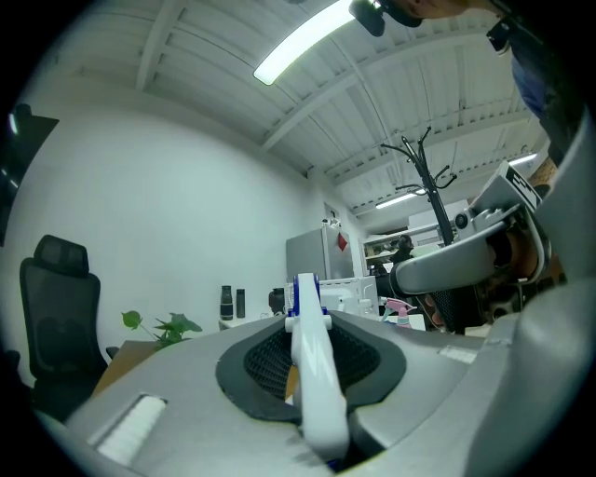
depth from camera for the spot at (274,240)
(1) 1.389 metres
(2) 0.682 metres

(1) 1.389 metres

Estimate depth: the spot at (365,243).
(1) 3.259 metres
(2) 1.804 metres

(1) 3.259 metres

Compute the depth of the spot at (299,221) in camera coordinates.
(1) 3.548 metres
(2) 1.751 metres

(2) 1.751 metres

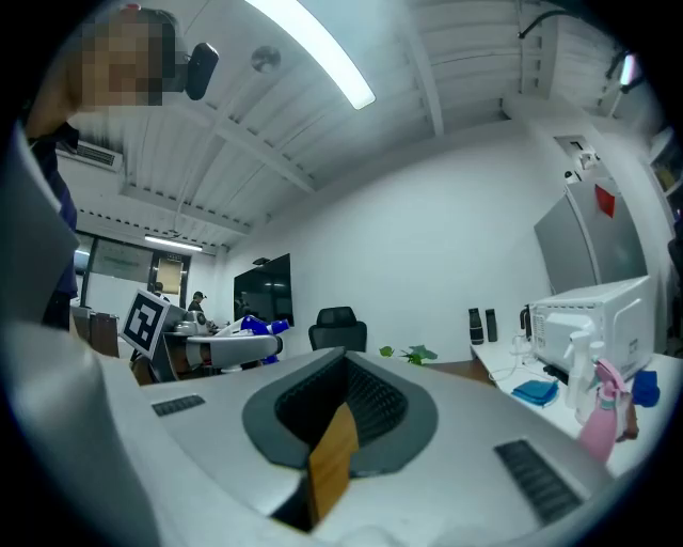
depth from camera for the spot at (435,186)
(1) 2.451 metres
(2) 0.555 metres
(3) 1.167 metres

(3) 1.167 metres

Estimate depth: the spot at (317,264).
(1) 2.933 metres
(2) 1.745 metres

(2) 1.745 metres

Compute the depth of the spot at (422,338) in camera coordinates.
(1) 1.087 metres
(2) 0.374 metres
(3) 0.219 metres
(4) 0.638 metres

(1) 1.087 metres

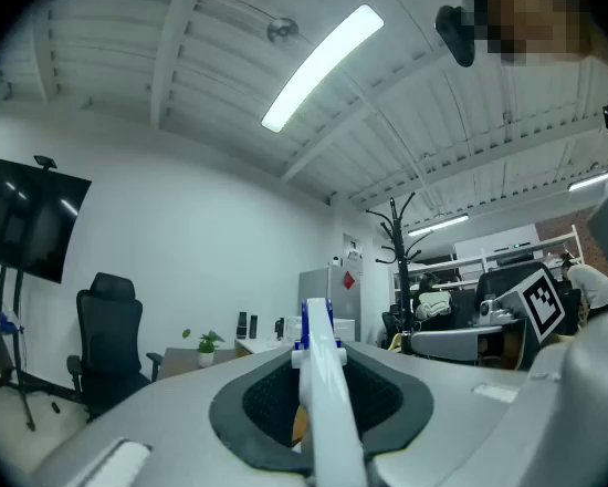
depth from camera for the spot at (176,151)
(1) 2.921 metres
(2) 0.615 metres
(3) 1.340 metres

(3) 1.340 metres

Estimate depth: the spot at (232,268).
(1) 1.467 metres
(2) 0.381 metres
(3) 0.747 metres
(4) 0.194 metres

(1) 1.467 metres

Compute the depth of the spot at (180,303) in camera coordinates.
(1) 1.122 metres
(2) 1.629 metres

(1) 1.122 metres

